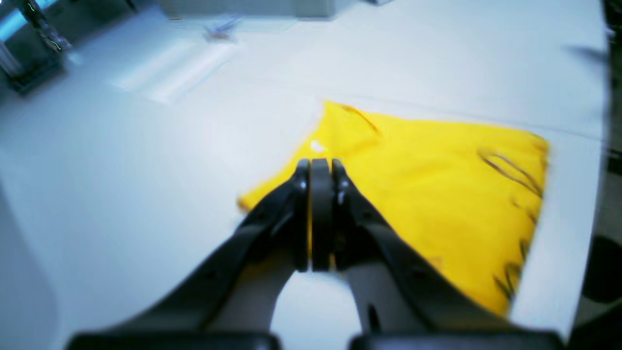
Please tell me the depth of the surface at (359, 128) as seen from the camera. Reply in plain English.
It's roughly 12.4 inches from the lens.
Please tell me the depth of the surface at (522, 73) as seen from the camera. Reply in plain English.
Maybe 12.3 inches.
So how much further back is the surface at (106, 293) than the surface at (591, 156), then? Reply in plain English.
Depth difference is 1.9 inches.
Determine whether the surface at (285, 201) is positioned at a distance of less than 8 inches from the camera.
Yes
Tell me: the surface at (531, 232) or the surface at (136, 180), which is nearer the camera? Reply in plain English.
The surface at (531, 232), it seems.
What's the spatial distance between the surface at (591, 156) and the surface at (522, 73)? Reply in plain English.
About 5.4 inches, straight-line.
